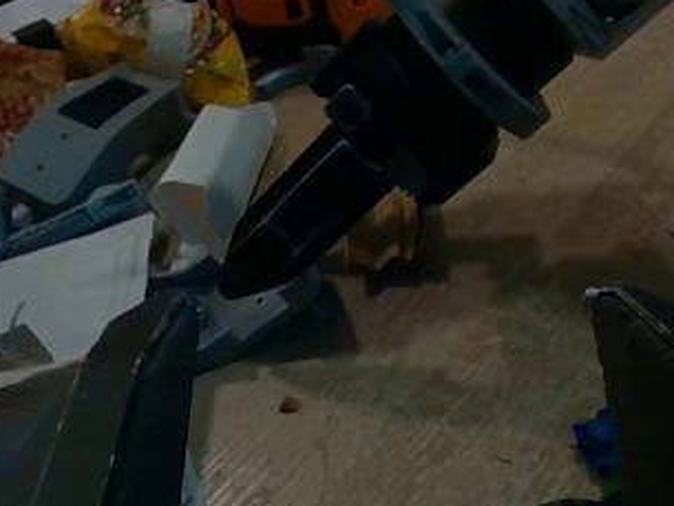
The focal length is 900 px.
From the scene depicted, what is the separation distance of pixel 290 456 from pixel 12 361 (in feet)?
0.333

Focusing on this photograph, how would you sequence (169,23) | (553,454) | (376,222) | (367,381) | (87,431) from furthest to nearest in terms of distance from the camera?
(169,23), (376,222), (367,381), (553,454), (87,431)

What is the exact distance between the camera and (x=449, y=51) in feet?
0.882

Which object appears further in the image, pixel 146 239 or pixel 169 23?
pixel 169 23

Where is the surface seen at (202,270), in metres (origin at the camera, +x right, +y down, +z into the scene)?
(-0.053, 0.006, 0.353)

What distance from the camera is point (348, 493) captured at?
0.862 feet

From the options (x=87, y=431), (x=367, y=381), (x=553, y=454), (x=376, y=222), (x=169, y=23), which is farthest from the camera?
(x=169, y=23)

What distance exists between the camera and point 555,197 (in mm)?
354

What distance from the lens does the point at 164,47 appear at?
19.47 inches

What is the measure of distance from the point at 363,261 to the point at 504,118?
0.290 feet

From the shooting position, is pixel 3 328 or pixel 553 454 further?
pixel 3 328

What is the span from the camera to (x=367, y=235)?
13.52 inches

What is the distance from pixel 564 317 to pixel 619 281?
0.025 metres

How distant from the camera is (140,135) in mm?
458

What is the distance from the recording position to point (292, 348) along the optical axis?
1.055 feet

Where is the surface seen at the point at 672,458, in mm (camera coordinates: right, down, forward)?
(32, 20, 87)

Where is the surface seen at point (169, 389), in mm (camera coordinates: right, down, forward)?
(-17, 14, 94)

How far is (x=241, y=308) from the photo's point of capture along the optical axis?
0.333 m

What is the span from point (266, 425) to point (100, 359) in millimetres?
210

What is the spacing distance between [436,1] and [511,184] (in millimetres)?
114

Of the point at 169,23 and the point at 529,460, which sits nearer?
the point at 529,460

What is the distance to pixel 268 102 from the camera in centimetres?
46.1

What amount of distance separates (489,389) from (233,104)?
276mm
